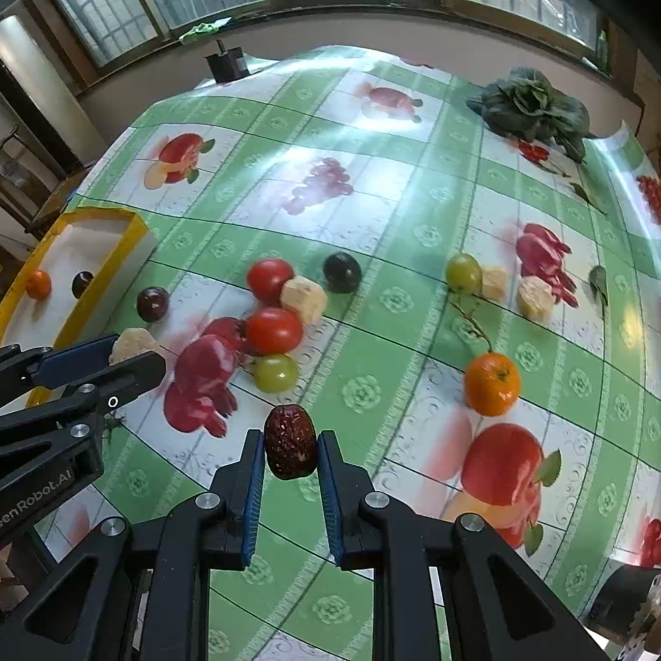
**Question:** is the wrinkled dark red date thinner than 40 mm across
(yes/no)
**Answer:** Yes

**Question:** What's the physical length of the wrinkled dark red date?
**Answer:** Approximately 29 mm

**Question:** What is the distance between the camera and the wrinkled dark red date?
**Answer:** Approximately 111 mm

